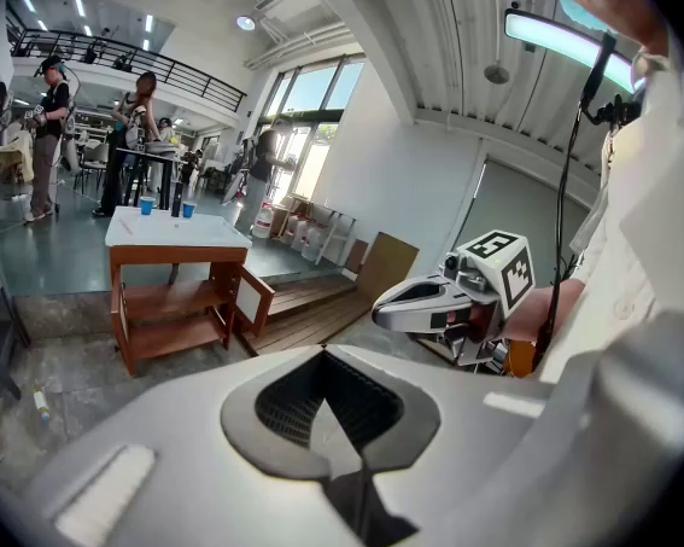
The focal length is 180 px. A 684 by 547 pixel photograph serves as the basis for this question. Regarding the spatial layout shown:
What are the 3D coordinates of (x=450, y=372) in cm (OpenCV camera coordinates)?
(4.9, 4.5, 7.2)

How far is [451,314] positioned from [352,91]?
3.902 metres

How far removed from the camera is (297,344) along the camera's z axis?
1.281 m

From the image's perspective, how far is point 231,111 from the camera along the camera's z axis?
359.9 centimetres

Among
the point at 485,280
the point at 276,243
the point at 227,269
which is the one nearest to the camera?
the point at 485,280

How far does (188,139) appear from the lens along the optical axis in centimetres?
391.2

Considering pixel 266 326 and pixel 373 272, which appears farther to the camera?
pixel 373 272

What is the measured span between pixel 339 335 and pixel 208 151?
618.3cm

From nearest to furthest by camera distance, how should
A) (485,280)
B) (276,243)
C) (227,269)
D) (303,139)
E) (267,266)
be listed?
1. (485,280)
2. (227,269)
3. (267,266)
4. (276,243)
5. (303,139)

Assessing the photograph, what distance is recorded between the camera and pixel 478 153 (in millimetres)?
1757

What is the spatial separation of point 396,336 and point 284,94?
5929 mm

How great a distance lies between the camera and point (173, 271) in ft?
2.315

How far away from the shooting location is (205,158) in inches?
154.24

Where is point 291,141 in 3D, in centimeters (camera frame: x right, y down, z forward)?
(-113.0, -303.9, 349.2)

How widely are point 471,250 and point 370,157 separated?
9.172ft

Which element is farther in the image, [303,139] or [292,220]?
[303,139]

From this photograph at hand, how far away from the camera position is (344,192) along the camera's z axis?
2673 mm

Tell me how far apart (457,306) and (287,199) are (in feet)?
11.005

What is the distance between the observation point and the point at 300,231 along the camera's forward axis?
99.89 inches

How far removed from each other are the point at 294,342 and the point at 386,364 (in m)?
1.339

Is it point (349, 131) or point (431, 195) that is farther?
point (349, 131)

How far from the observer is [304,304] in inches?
63.71

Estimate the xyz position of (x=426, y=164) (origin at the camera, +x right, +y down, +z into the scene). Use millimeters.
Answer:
(1148, -1415, 2084)
